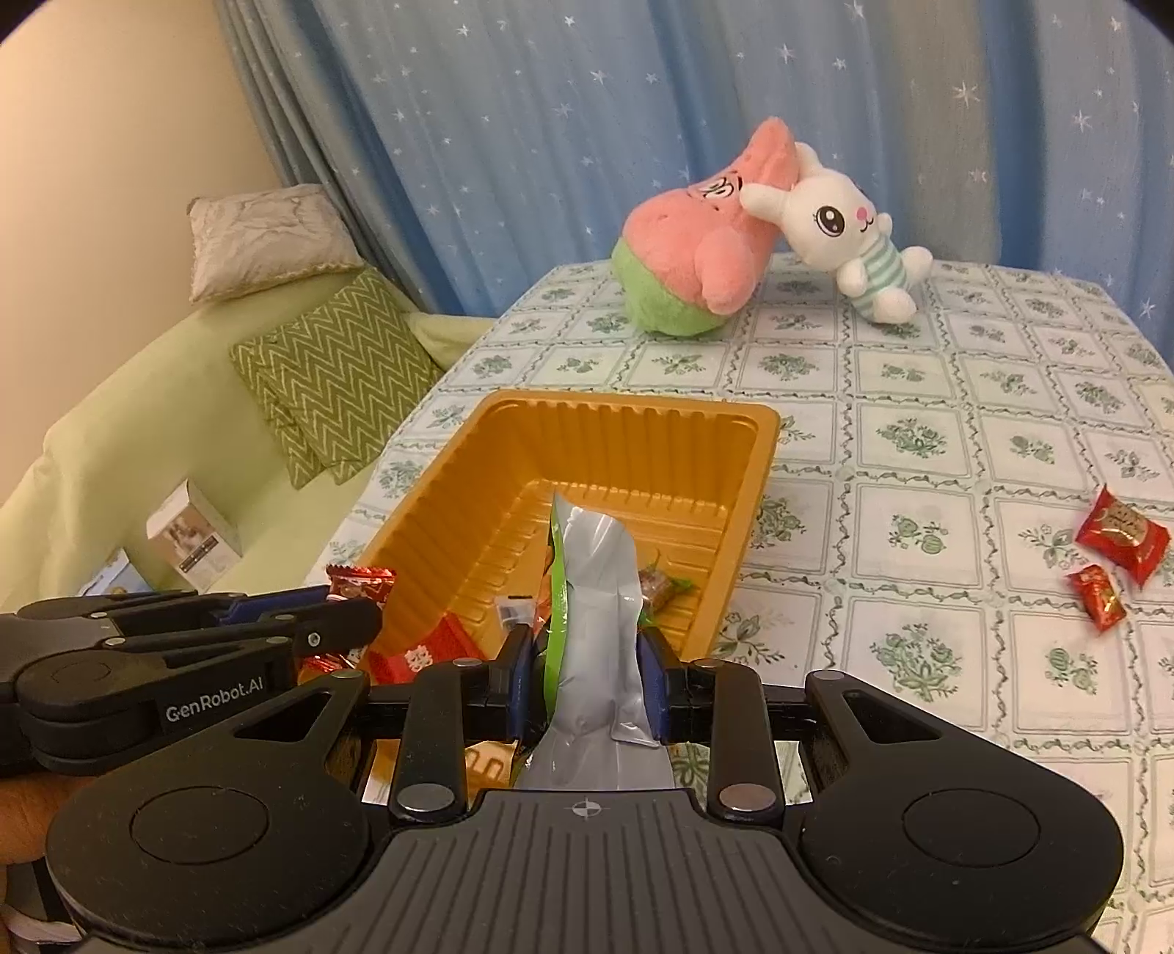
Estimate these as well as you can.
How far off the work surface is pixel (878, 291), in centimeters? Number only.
3.9
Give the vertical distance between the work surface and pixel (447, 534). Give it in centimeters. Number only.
3.1
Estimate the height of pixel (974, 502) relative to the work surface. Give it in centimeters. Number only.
0.0
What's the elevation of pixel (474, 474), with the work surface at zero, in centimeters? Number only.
4.0
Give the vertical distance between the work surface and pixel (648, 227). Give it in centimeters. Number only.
11.2
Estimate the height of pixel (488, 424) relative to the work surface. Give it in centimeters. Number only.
5.6
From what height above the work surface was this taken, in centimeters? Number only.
26.5
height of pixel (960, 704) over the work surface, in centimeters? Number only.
0.0
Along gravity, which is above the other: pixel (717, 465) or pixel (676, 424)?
pixel (676, 424)
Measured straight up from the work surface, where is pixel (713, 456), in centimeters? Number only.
3.3
